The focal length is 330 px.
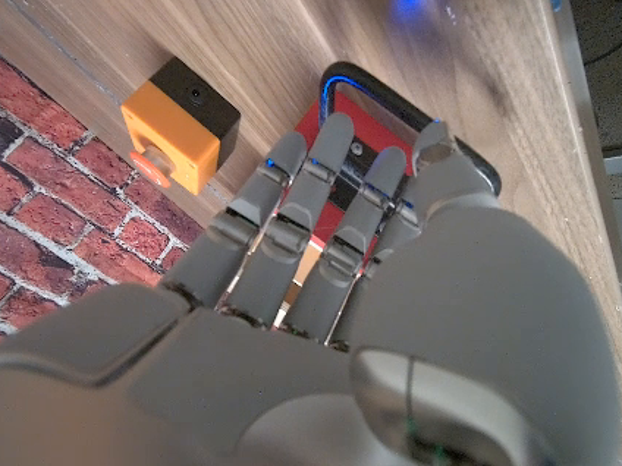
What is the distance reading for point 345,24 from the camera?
0.181m

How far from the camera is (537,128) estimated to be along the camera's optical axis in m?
0.158

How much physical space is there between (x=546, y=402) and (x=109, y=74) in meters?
0.491

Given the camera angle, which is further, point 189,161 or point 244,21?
point 189,161

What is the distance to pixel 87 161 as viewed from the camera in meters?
0.662

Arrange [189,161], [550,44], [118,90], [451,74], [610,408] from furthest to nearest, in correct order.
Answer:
[118,90] → [189,161] → [451,74] → [550,44] → [610,408]

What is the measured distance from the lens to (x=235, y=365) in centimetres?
6.4

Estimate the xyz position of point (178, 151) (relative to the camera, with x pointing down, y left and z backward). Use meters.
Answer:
(-0.062, 0.109, -0.287)

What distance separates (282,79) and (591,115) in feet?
0.620

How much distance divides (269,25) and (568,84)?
0.169 m

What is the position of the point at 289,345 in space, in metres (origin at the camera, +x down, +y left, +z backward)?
(0.022, 0.004, -0.068)

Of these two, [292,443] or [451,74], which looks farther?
[451,74]

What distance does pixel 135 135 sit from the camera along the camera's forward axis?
31.3 cm

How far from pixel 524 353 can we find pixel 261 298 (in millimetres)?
79

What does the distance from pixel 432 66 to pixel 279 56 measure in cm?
10.6

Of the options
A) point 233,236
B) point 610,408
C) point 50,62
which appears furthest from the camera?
point 50,62

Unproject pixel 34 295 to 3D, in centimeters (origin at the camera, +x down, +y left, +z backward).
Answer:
(10.6, 49.2, -62.6)

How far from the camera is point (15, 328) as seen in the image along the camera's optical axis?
608 millimetres

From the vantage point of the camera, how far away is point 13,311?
0.609m

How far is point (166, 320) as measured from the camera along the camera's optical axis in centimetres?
7.1

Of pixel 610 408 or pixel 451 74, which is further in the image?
pixel 451 74

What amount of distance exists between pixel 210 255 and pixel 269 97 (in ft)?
0.639

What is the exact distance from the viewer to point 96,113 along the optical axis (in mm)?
556
